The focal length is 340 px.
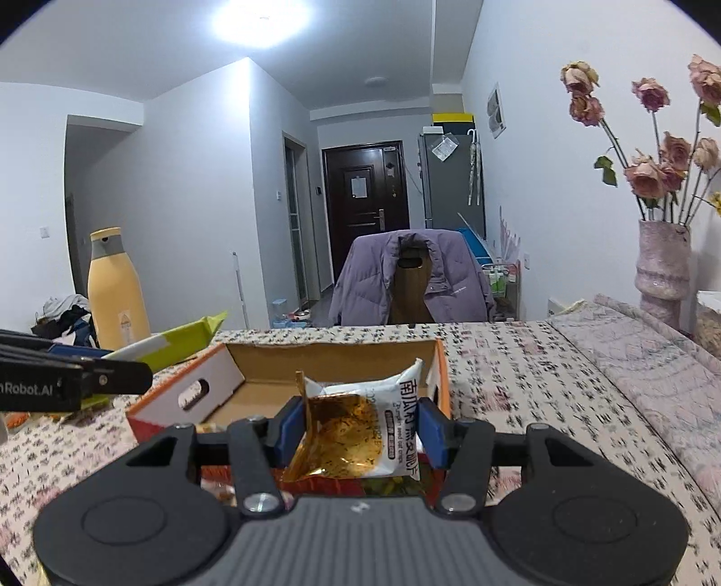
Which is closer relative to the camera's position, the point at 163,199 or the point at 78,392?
the point at 78,392

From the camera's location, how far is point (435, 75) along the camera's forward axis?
2.73m

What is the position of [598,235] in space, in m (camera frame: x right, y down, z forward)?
(0.802, -0.306, 0.899)

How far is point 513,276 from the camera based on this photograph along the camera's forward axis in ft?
6.29

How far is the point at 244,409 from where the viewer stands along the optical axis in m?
0.43

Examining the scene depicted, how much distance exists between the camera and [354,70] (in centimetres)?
285.5

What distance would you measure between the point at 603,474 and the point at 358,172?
4952 millimetres

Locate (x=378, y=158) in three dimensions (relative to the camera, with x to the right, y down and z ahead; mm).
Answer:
(234, -2379, 4373)

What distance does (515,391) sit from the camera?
411mm

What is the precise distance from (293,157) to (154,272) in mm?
2112

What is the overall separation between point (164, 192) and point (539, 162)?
10.270 feet

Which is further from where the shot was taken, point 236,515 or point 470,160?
point 470,160

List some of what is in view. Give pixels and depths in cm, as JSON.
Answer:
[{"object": "green bar", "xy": [180, 343], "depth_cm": 19.2}, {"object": "box", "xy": [325, 361], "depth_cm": 46.7}]

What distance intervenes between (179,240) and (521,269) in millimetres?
2915

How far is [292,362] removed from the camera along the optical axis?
1.569 ft

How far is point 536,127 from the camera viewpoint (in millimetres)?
1251

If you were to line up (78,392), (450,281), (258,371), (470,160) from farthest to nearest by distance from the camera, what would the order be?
(470,160) → (450,281) → (258,371) → (78,392)

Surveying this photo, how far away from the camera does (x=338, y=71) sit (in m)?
2.87
